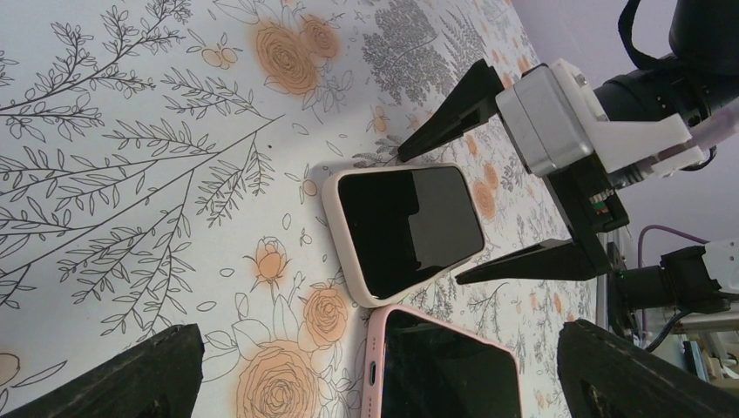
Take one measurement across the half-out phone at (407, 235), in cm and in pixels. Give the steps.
Actual size ~ 7.5 cm
Edge pixels: (387, 167), (423, 284)
Size in the image = sqrt((423 - 387)**2 + (284 - 167)**2) = 122 px
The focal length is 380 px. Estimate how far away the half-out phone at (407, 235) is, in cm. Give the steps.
Distance = focal length * actual size / size in the image = 380 * 7.5 / 122 = 23.4 cm
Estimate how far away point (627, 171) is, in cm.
14.8
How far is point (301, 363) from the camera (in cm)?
16.5
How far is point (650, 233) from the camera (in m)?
0.849
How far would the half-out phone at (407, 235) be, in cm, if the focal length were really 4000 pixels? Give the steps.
Distance = focal length * actual size / size in the image = 4000 * 7.5 / 122 = 245.9 cm
